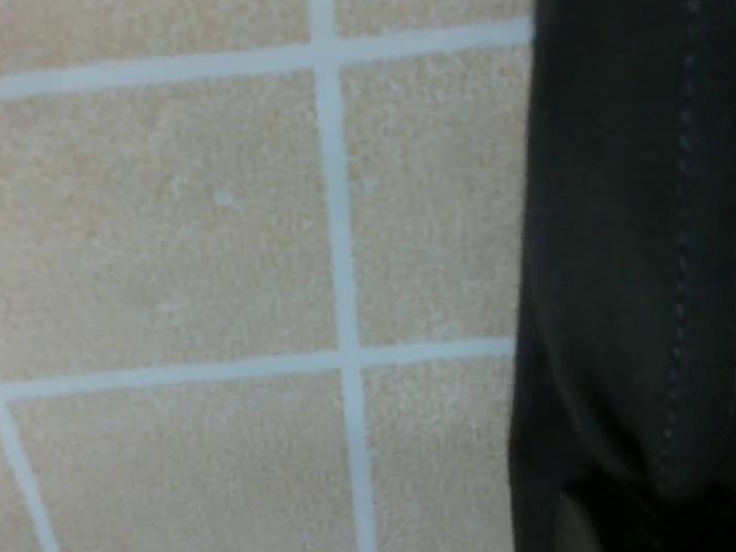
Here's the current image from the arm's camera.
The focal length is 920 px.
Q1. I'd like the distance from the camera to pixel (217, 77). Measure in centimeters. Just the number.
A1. 10.2

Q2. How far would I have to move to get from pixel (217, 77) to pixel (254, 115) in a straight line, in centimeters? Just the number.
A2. 0.6

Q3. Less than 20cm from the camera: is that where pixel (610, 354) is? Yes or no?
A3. Yes.

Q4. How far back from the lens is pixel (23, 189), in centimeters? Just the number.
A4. 10.8

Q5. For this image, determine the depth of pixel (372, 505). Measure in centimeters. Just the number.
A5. 13.5

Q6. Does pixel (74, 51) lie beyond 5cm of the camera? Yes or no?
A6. Yes.

